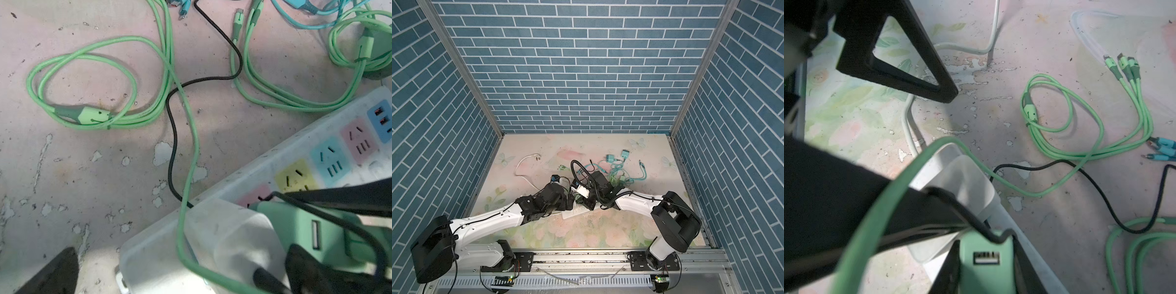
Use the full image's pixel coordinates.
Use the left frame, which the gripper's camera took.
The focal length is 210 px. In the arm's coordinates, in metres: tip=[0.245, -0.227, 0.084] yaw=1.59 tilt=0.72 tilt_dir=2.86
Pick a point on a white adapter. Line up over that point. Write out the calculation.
White adapter: pixel (229, 240)
Where the gripper would land: (157, 231)
Gap right in the picture ≈ 0.021 m
Gap up in the picture ≈ 0.007 m, after correcting for the viewing angle (in raw pixels, the point is below the landing spot)
Picture right, in the arm's axes = (cos(yaw), sin(yaw)) = (cos(1.59), sin(1.59)) = (-0.019, 1.000)
Picture up, in the arm's axes = (-sin(yaw), cos(yaw)) = (-1.000, -0.019)
Move = gap right × picture right + gap up × picture up = 0.021 × (-0.019, 1.000) + 0.007 × (-1.000, -0.019) = (-0.007, 0.021) m
Target = tip + move = (0.245, -0.227) + (-0.007, 0.021) = (0.238, -0.206) m
Length of the move = √((-0.007)² + 0.021²) = 0.022 m
Already lined up (within 0.02 m)? 0.022 ≥ 0.02, so no
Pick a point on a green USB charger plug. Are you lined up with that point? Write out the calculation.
Green USB charger plug: pixel (307, 230)
Where the gripper would land: (157, 231)
Gap right in the picture ≈ 0.054 m
Gap up in the picture ≈ 0.010 m
Picture right, in the arm's axes = (cos(yaw), sin(yaw)) = (cos(1.59), sin(1.59)) = (-0.019, 1.000)
Picture up, in the arm's axes = (-sin(yaw), cos(yaw)) = (-1.000, -0.019)
Move = gap right × picture right + gap up × picture up = 0.054 × (-0.019, 1.000) + 0.010 × (-1.000, -0.019) = (-0.011, 0.054) m
Target = tip + move = (0.245, -0.227) + (-0.011, 0.054) = (0.234, -0.173) m
Length of the move = √((-0.011)² + 0.054²) = 0.055 m
Lined up (within 0.02 m)? 0.055 ≥ 0.02, so no
